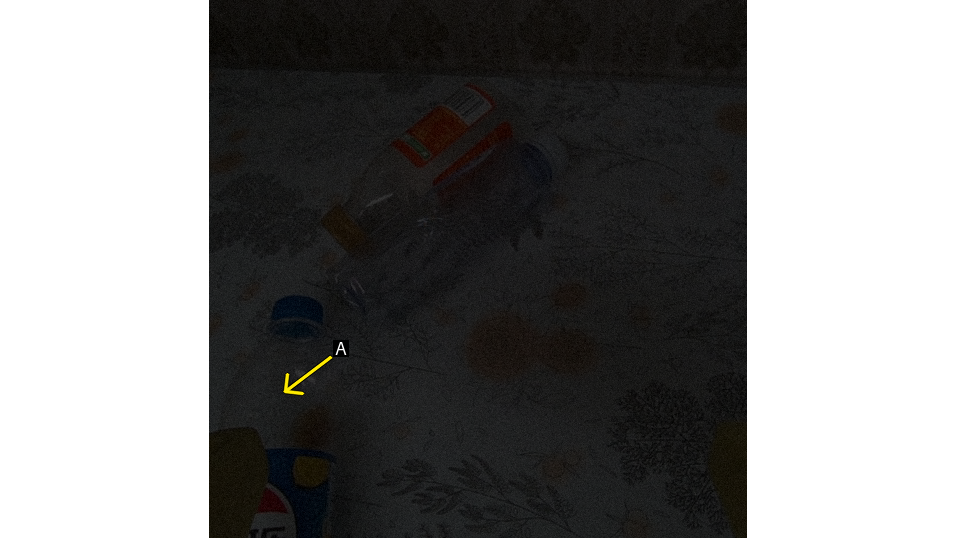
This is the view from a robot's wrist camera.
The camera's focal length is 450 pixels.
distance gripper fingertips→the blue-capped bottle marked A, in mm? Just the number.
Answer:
184
